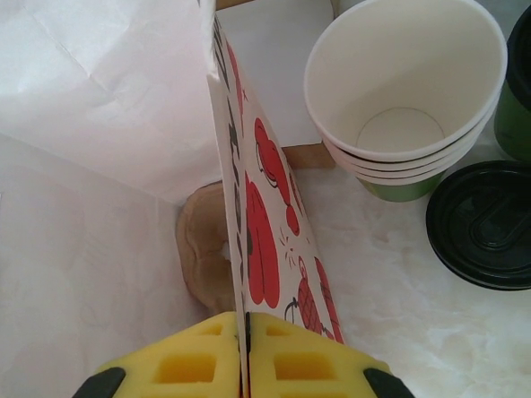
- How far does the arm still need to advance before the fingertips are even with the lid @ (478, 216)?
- 0.155 metres
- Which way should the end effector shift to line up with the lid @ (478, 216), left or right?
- right
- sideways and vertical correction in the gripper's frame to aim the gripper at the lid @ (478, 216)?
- 0.171 metres to the right / 0.051 metres down
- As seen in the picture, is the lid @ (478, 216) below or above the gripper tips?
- above
